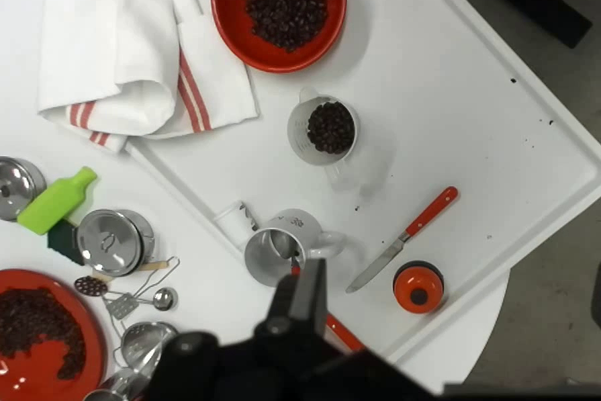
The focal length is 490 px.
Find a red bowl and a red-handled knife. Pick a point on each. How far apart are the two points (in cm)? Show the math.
Red bowl: at (330, 39), depth ≈ 60.4 cm
Red-handled knife: at (428, 211), depth ≈ 65.4 cm
Difference in the image plane ≈ 24.4 cm
Depth difference = 65.4 - 60.4 = 5.0 cm
Distance = √(difference in the image plane² + depth difference²) = √(24.4² + 5.0²) = 24.9 cm
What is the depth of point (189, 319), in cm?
76.8
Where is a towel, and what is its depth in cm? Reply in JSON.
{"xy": [109, 52], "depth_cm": 61.0}
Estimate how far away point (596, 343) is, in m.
1.507
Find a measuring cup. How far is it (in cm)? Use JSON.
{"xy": [301, 137], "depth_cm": 62.4}
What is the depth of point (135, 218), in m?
0.717
